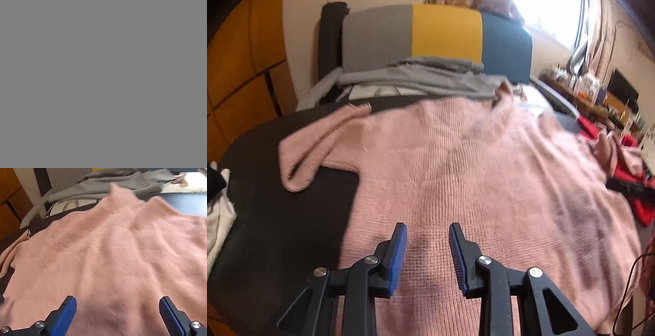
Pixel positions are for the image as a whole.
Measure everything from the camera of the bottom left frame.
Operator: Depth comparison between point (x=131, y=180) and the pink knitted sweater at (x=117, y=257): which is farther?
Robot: point (x=131, y=180)
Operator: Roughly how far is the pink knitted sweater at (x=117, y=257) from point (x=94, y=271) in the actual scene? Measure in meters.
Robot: 0.039 m
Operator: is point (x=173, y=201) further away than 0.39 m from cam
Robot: no
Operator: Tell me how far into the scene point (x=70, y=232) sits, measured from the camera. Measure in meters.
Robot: 0.271 m
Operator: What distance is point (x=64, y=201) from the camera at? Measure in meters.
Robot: 0.717 m
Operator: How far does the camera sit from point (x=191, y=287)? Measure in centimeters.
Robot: 12.5 cm
